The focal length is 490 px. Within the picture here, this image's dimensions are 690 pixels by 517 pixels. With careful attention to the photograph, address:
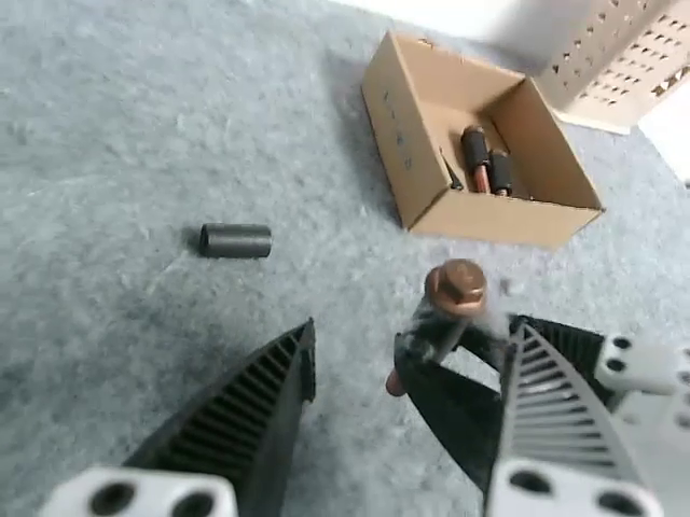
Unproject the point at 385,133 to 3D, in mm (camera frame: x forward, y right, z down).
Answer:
(359, 29, -92)

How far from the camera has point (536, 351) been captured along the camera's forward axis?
114mm

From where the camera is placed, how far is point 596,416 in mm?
89

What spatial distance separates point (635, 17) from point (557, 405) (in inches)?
19.82

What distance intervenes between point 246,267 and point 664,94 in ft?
1.707

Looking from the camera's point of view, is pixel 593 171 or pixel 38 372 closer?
pixel 38 372

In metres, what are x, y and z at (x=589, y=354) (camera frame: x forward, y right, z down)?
(0.162, 0.080, 0.032)

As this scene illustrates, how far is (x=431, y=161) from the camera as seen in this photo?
30.6 centimetres

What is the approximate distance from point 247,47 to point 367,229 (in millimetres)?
171

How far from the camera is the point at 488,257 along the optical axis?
35.4cm

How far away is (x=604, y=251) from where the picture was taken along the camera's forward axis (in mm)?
426

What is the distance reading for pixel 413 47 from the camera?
0.382 meters

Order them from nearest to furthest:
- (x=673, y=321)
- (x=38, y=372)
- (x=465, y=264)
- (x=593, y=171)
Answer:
(x=465, y=264)
(x=38, y=372)
(x=673, y=321)
(x=593, y=171)

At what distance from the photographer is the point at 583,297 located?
1.239ft

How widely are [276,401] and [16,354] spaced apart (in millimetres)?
148

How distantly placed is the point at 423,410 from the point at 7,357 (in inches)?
6.35

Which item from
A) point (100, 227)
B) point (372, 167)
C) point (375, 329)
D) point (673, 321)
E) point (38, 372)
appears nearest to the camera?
point (38, 372)

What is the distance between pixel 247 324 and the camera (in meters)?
0.243

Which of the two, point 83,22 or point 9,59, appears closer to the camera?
point 9,59

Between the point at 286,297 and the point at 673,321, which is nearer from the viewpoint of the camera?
the point at 286,297

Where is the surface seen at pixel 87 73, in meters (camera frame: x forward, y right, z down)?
(0.286, -0.151, -0.108)

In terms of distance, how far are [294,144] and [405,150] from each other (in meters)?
0.076

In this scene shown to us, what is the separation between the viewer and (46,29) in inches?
11.42
